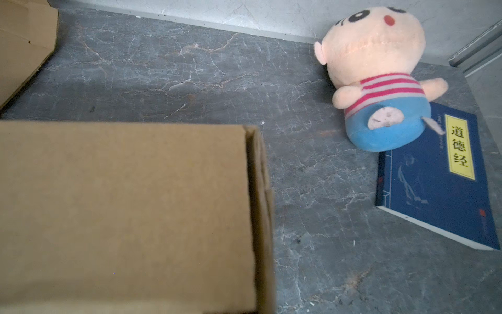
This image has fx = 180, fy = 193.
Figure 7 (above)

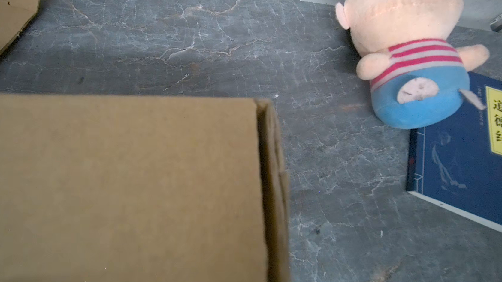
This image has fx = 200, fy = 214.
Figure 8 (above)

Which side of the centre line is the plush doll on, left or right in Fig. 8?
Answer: Right.
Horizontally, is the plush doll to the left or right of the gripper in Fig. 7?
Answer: Right.
